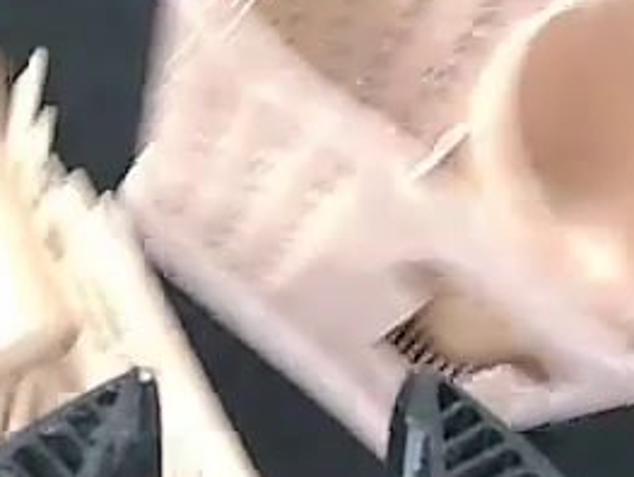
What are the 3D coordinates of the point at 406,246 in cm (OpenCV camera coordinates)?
(2.0, 0.2, 25.5)

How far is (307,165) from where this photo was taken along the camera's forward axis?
0.25m

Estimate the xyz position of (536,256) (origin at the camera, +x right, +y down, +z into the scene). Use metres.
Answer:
(0.044, 0.004, 0.224)

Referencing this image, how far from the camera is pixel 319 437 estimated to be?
0.36 m

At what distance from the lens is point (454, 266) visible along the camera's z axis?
0.25m

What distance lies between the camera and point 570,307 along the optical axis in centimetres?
23.0

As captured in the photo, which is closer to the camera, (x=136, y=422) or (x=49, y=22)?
(x=136, y=422)

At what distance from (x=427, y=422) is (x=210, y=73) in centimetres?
14.0

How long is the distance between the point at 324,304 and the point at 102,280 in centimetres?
7.9

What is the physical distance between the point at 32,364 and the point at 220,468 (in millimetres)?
69

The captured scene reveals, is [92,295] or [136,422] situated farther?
[92,295]

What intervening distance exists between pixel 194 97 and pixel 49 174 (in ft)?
0.39

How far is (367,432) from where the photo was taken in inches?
14.22

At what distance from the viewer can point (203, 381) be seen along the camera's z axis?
353mm

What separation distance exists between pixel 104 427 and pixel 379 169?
12.5 cm

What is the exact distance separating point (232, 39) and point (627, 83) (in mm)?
86

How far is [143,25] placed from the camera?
15.07 inches

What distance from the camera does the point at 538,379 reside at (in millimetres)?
265

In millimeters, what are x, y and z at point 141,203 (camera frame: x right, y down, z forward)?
(-56, -11, 347)

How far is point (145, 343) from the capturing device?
0.35m
